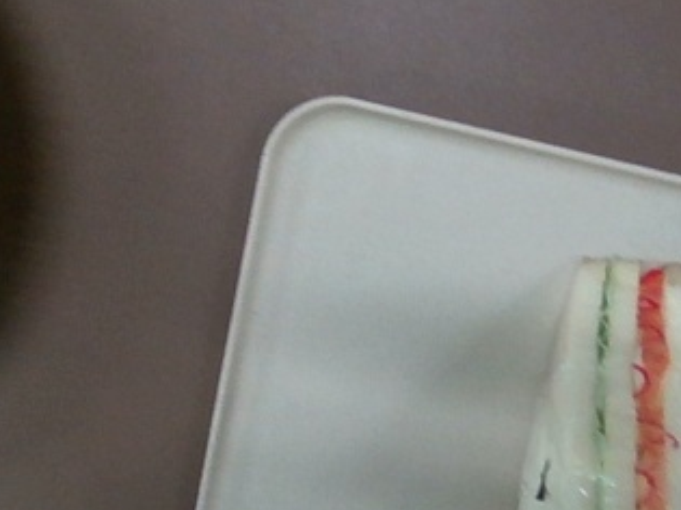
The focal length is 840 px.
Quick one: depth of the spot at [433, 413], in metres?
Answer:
Around 0.384 m
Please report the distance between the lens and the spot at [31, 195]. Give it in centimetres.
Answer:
Around 40.4 cm
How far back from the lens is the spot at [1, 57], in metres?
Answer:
Around 0.398 m
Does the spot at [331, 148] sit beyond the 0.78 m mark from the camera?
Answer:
No
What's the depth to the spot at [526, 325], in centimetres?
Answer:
Around 37.2 cm
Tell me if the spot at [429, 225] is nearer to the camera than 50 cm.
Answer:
Yes
